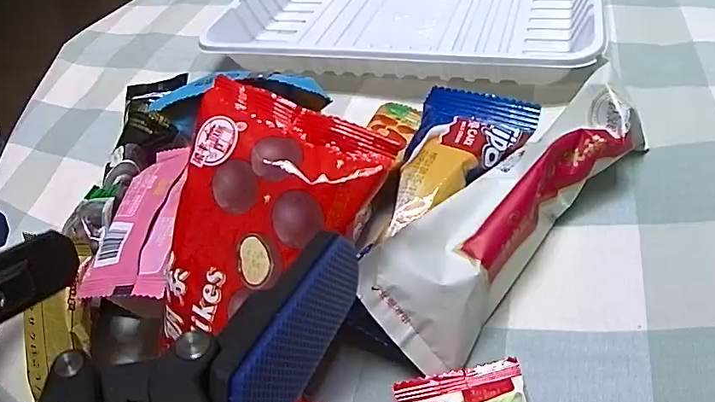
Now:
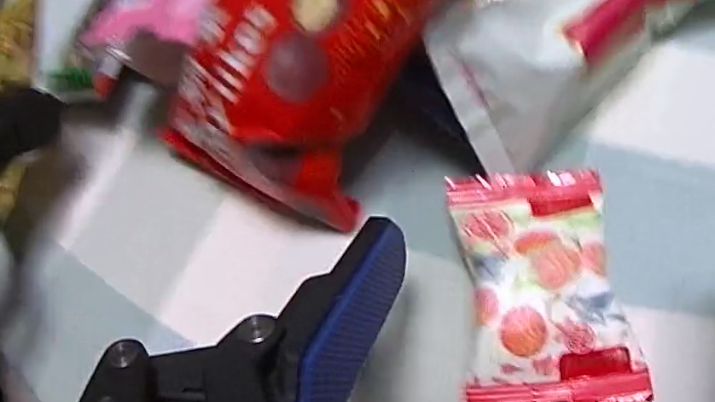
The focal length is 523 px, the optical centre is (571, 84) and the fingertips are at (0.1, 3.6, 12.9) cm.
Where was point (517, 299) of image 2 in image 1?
out of view
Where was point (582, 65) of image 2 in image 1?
[483, 275]
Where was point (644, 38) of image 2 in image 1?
[542, 227]
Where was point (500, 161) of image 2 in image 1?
[432, 363]
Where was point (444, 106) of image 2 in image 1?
[375, 327]
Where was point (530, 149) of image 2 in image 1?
[453, 350]
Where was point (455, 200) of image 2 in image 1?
[402, 397]
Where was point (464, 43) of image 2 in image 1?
[380, 276]
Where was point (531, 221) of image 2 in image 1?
out of view
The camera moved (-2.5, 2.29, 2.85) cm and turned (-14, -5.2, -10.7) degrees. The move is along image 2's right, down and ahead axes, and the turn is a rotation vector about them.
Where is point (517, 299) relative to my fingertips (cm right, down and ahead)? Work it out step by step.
Match in image 1: out of view, so can't triangulate
Depth ~ 11.6 cm
Right of the camera ~ -1.3 cm
Down from the camera ~ 5.1 cm
Offset = (right, down, depth) - fingertips = (-1.3, 5.1, 11.6) - (0.1, 3.6, 12.9) = (-1.4, 1.5, -1.3) cm
Between the fingers? maybe
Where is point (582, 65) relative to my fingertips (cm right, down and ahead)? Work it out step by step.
Match in image 1: (483, 275)
Lens distortion: too large to triangulate
Depth ~ 15.5 cm
Right of the camera = (x - centre x) * depth / focal length = (582 - 571) * 15.5 / 523 = 0.3 cm
Down from the camera = (y - centre y) * depth / focal length = (65 - 84) * 15.5 / 523 = -0.6 cm
Offset = (right, down, depth) - fingertips = (0.3, -0.6, 15.5) - (0.1, 3.6, 12.9) = (0.2, -4.2, 2.6) cm
Between the fingers? no
